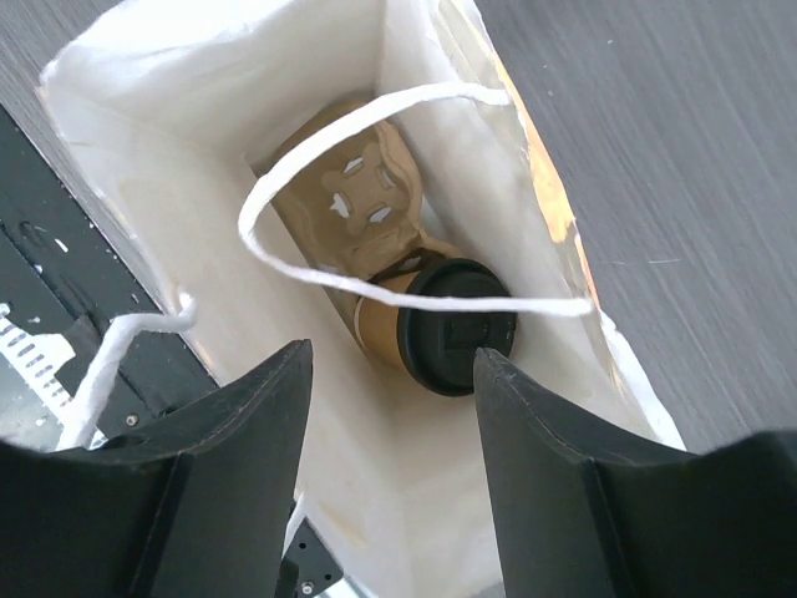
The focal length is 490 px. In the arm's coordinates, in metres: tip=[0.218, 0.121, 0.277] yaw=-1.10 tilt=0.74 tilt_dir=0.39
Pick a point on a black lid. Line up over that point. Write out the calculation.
Black lid: pixel (438, 341)
Going straight down, the gripper lands at: (377, 281)
Offset right in the picture ≈ 0.036 m
Offset up in the picture ≈ -0.027 m
Picture right, in the arm's axes = (cos(yaw), sin(yaw)) = (cos(-1.10), sin(-1.10)) = (0.454, -0.891)
Picture up, in the arm's axes = (-sin(yaw), cos(yaw)) = (0.891, 0.454)
Move = offset right · picture right + offset up · picture up = 0.036 · (0.454, -0.891) + (-0.027) · (0.891, 0.454) = (-0.008, -0.044) m
Goal = tip + move = (0.218, 0.121) + (-0.008, -0.044) = (0.210, 0.077) m
Distance to move = √((-0.008)² + (-0.044)²) = 0.045 m
Lined up to begin with (within 0.02 m)? 0.045 ≥ 0.02, so no
